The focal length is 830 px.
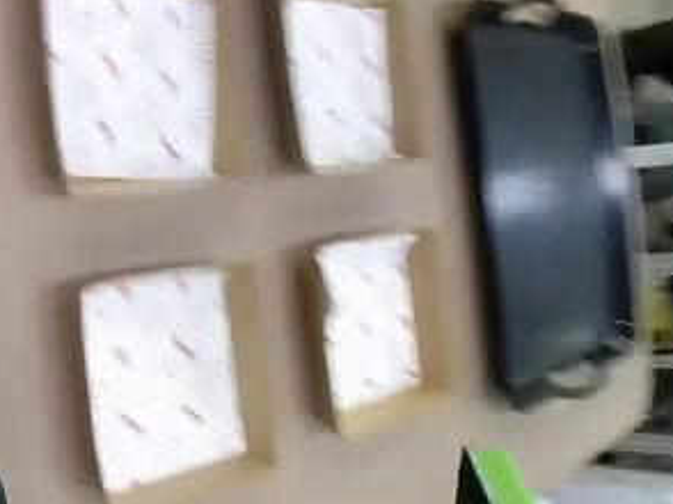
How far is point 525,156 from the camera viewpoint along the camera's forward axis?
817 millimetres

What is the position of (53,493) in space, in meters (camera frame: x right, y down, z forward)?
(-0.171, 0.150, 0.475)

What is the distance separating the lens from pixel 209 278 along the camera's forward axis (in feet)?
1.834

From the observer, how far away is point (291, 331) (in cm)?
61.4

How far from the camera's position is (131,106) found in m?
0.522

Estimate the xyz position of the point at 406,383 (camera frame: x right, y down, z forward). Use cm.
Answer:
(6.0, 11.1, 69.4)

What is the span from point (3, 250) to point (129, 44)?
6.35 inches

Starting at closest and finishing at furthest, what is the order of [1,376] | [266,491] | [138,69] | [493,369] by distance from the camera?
[1,376], [138,69], [266,491], [493,369]

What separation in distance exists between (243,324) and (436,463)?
264 mm

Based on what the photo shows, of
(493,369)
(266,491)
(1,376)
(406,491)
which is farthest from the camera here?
(493,369)

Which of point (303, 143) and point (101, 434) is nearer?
point (101, 434)

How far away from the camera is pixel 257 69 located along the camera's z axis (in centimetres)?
59.9

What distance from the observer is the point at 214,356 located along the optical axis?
55.8 centimetres

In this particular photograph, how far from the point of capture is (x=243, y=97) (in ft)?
1.932

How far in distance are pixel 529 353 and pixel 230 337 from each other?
370 millimetres

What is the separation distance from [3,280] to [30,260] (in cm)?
2.2

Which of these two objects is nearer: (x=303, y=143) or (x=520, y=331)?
(x=303, y=143)

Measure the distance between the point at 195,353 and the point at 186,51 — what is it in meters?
0.207

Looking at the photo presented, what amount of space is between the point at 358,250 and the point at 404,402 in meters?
0.136

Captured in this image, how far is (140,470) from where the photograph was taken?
515mm

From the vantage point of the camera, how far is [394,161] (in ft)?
2.258

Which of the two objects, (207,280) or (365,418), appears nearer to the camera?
(207,280)

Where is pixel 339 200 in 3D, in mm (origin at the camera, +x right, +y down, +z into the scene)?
(3, -41, 656)
